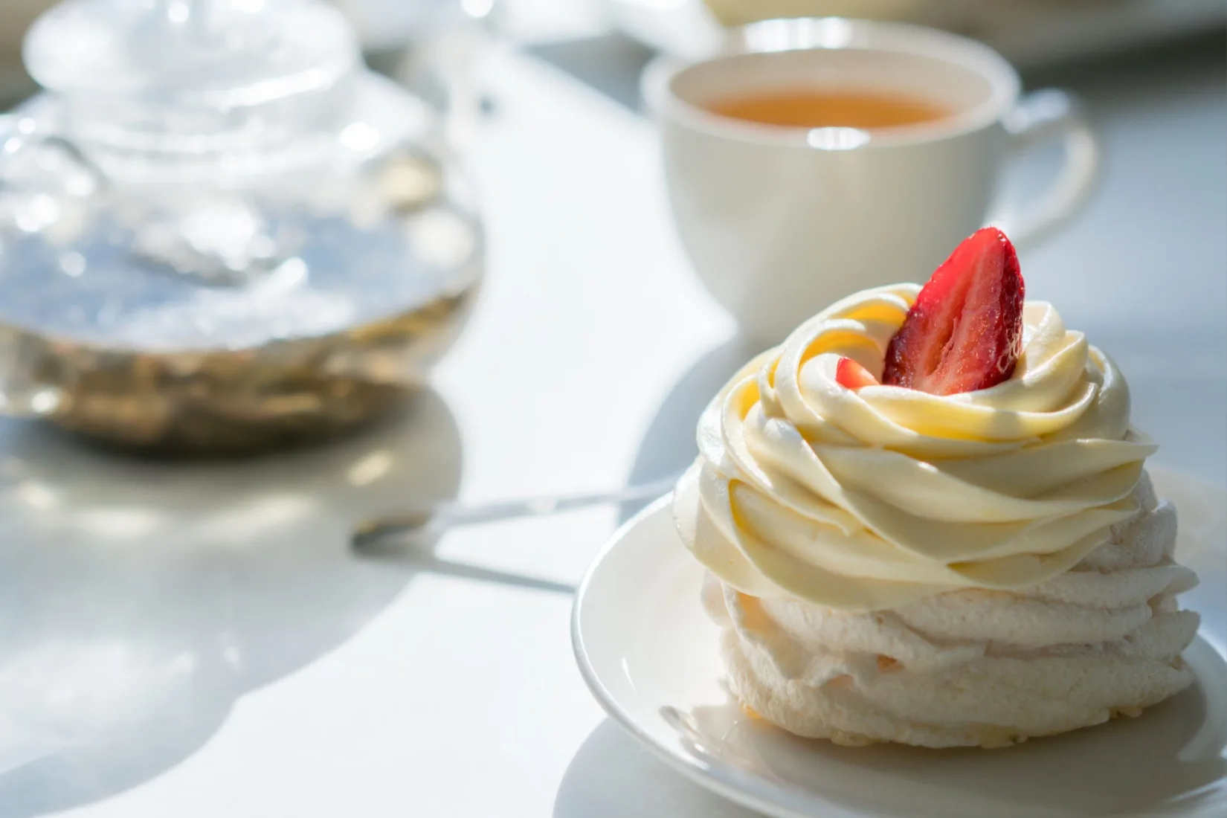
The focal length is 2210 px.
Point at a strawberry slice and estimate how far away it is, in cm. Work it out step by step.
Pixel: (962, 321)
Edge pixels: (921, 391), (1009, 239)
Apparent size = √((1009 - 921)² + (391 - 239)²) = 176 px
Actual size ≈ 2.9 cm
Depth = focal length × actual size / apparent size = 2210 × 2.9 / 176 = 36.4 cm
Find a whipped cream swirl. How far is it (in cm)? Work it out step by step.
Pixel: (907, 468)
Edge pixels: (679, 491), (1153, 447)
Apparent size = √((1153 - 679)² + (491 - 447)²) = 476 px
Actual size ≈ 7.5 cm
Depth = focal length × actual size / apparent size = 2210 × 7.5 / 476 = 34.8 cm
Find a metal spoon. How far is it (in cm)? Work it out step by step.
Pixel: (497, 511)
Edge pixels: (352, 534), (676, 480)
Apparent size = √((676 - 352)² + (534 - 480)²) = 328 px
Actual size ≈ 6.5 cm
Depth = focal length × actual size / apparent size = 2210 × 6.5 / 328 = 43.8 cm
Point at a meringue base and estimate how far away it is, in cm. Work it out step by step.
Pixel: (972, 651)
Edge pixels: (729, 685), (1196, 619)
Apparent size = √((1196 - 729)² + (685 - 619)²) = 472 px
Actual size ≈ 7.4 cm
Depth = focal length × actual size / apparent size = 2210 × 7.4 / 472 = 34.6 cm
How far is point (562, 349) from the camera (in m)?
0.52
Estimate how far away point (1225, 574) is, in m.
0.38
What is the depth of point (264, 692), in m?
0.39
